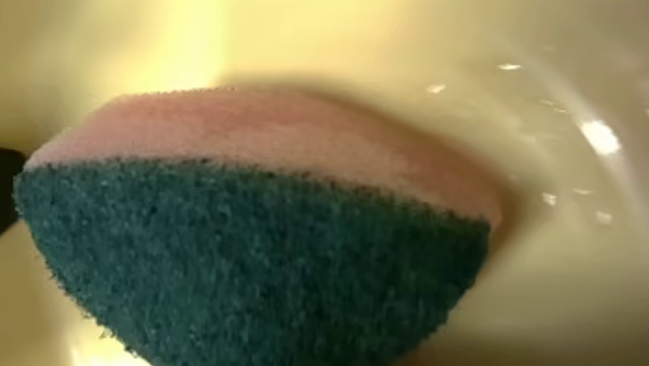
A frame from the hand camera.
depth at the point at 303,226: 2.7 inches
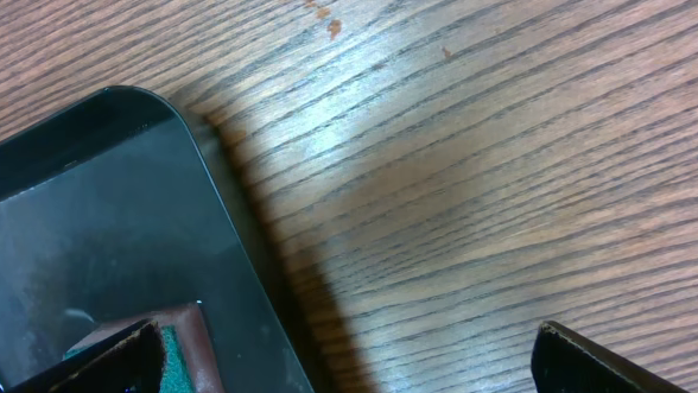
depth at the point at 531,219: 6.8 inches
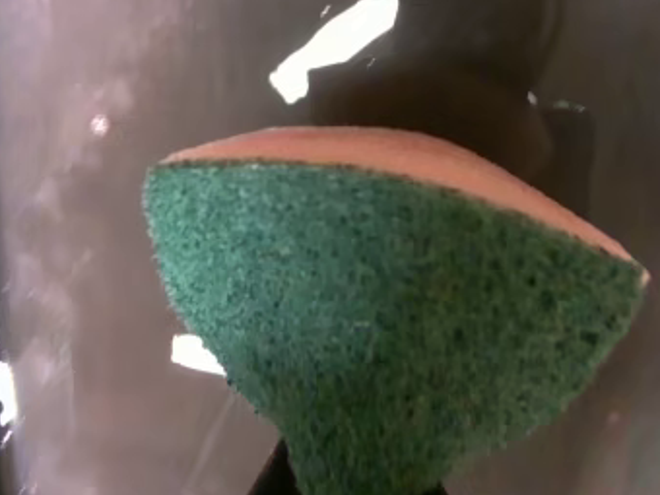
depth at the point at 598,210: 4.3 inches
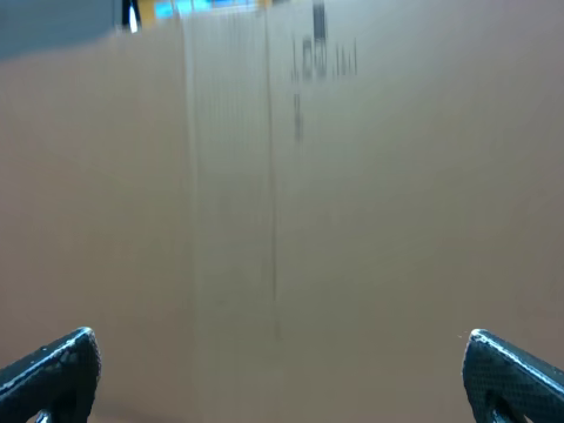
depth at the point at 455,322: 22.7 inches
